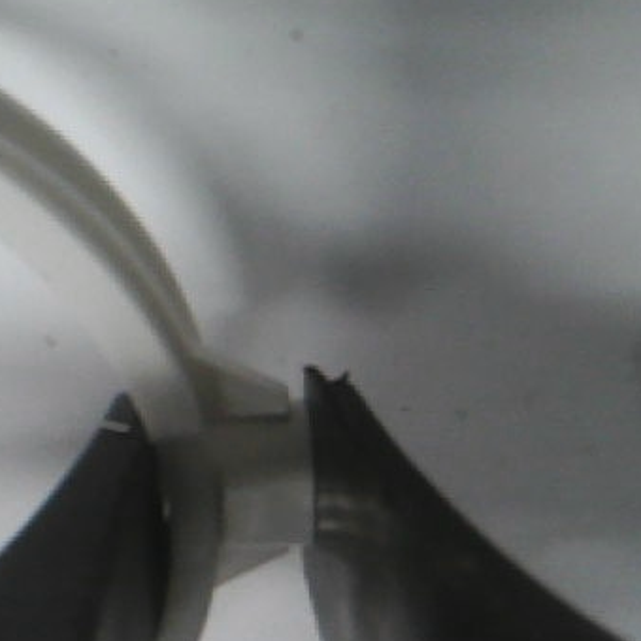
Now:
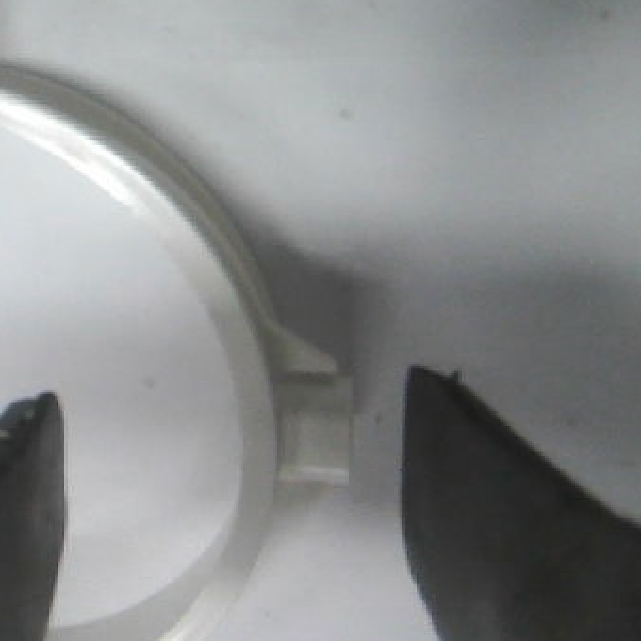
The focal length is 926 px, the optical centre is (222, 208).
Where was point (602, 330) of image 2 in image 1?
[572, 300]
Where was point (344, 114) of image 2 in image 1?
[295, 36]
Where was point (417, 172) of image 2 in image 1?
[376, 110]
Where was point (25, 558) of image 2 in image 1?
on the gripper
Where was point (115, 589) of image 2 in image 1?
hidden
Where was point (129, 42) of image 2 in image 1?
out of view
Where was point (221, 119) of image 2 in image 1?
[150, 35]
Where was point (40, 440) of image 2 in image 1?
on the gripper
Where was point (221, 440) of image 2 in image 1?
hidden
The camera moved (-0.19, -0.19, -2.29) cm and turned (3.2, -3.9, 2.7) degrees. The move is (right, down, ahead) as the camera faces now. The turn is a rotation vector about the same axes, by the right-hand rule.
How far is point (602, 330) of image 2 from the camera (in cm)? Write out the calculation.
Match in image 1: (572, 300)
Lens distortion: small
With the camera's turn undone = (572, 300) rotated by (-3.2, 3.9, -2.7) degrees = (654, 337)
Parallax in x = 654 − 602 = 52 px
Pixels from centre = 654 − 222 = 432 px
Depth = (focal length × move right − pixels from centre × move ahead) / parallax = (926 × (-0.19) − 432 × (-2.29)) / 52 = (-175.94 − (-989.28)) / 52 = 813.34 / 52 = 15.6 cm
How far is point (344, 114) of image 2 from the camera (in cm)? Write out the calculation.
Match in image 1: (295, 36)
Lens distortion: small
With the camera's turn undone = (295, 36) rotated by (-3.2, 3.9, -2.7) degrees = (351, 83)
Parallax in y = 83 − 114 = -31 px
Pixels from centre = 83 − 208 = -125 px
Depth = (focal length × move down − pixels from centre × move ahead) / parallax = (926 × (-0.19) − (-125) × (-2.29)) / (-31) = (-175.94 − 286.25) / (-31) = -462.19 / (-31) = 14.9 cm
